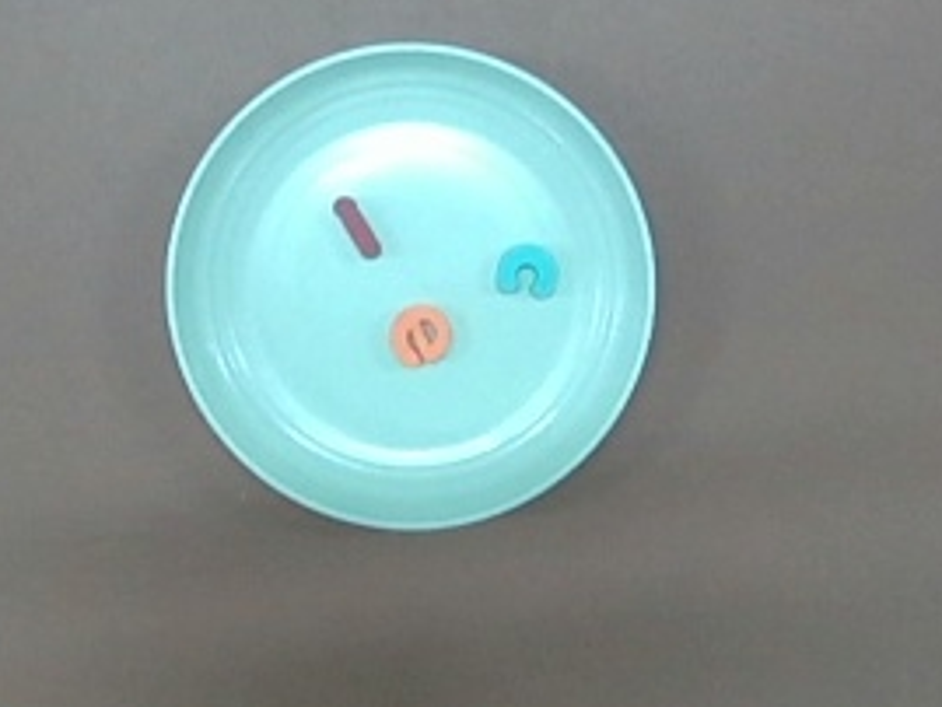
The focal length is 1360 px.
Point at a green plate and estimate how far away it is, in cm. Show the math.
Pixel: (299, 393)
Opposite edges: (166, 287), (656, 287)
Size in pixels = 656 - 166 = 490 px
Real size ~ 19.8 cm
Distance = focal length * real size / size in pixels = 1360 * 19.8 / 490 = 55.0 cm
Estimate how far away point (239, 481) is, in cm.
58.1
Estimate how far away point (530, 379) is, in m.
0.57
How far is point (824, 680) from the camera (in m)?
0.59
